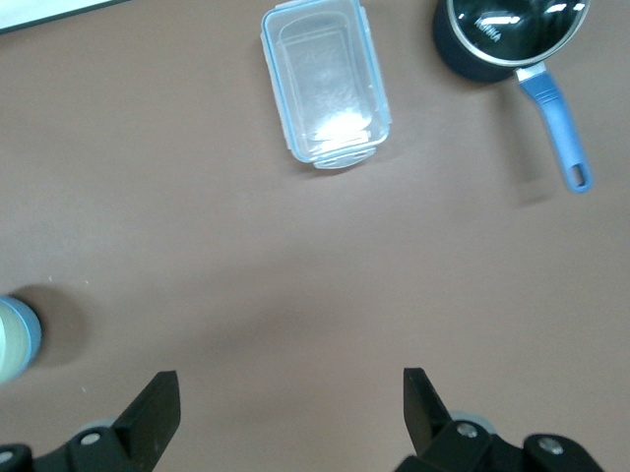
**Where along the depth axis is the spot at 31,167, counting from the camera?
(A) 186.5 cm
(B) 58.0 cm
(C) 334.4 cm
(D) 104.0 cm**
(B) 58.0 cm

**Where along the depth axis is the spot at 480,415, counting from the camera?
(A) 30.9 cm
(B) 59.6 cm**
(B) 59.6 cm

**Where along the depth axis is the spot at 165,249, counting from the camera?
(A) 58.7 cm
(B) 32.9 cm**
(A) 58.7 cm

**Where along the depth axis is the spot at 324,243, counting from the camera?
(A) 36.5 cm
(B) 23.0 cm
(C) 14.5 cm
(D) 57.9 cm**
(D) 57.9 cm

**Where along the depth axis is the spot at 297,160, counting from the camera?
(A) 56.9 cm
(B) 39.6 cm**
(A) 56.9 cm

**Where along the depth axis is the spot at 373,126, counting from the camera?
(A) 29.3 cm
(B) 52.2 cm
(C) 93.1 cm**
(B) 52.2 cm

